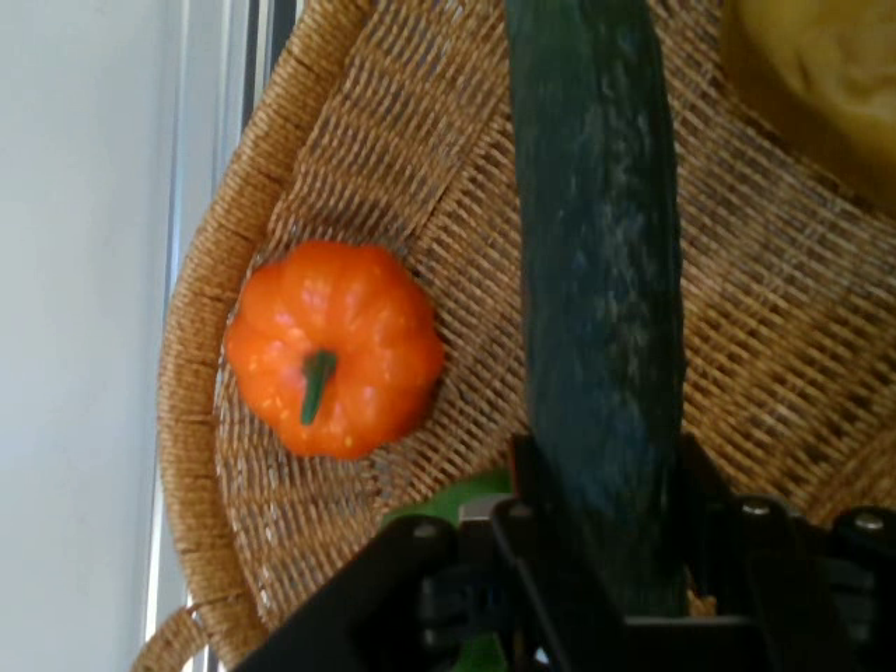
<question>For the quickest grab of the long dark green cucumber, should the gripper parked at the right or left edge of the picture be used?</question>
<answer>right</answer>
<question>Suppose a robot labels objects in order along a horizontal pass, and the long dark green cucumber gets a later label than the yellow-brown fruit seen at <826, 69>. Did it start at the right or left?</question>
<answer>right</answer>
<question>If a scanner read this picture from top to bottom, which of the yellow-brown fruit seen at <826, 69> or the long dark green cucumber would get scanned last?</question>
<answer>the long dark green cucumber</answer>
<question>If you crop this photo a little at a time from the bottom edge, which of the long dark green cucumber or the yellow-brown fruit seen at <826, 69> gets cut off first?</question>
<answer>the long dark green cucumber</answer>
